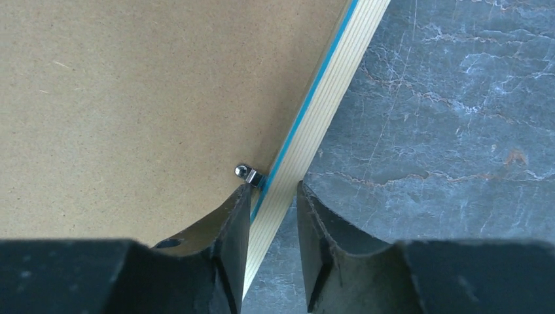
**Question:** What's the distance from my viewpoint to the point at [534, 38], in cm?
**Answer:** about 17.5 centimeters

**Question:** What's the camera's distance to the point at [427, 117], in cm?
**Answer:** about 17.4 centimeters

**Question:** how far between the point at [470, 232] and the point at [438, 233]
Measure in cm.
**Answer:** about 2.8 centimeters

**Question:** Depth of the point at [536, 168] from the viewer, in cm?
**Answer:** about 20.1 centimeters

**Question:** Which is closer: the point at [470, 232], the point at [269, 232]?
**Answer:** the point at [269, 232]

